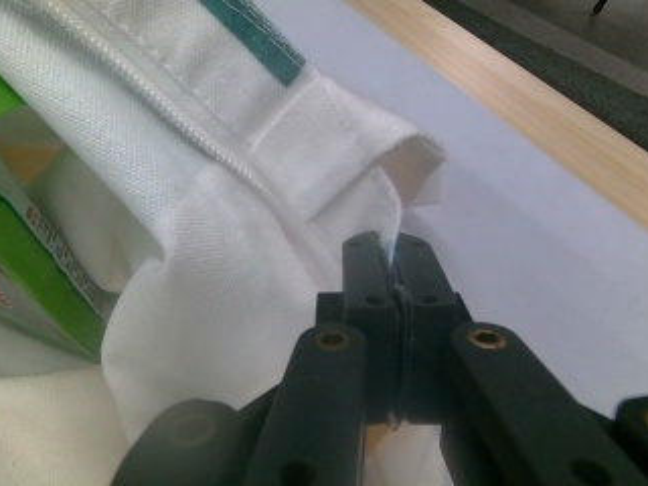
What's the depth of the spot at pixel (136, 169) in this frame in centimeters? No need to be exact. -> ~11 cm
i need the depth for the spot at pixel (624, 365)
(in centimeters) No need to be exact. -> ~18 cm
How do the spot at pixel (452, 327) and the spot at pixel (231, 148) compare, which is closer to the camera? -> the spot at pixel (452, 327)
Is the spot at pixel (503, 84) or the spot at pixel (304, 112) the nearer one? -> the spot at pixel (304, 112)
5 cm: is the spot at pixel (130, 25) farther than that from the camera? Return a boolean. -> true
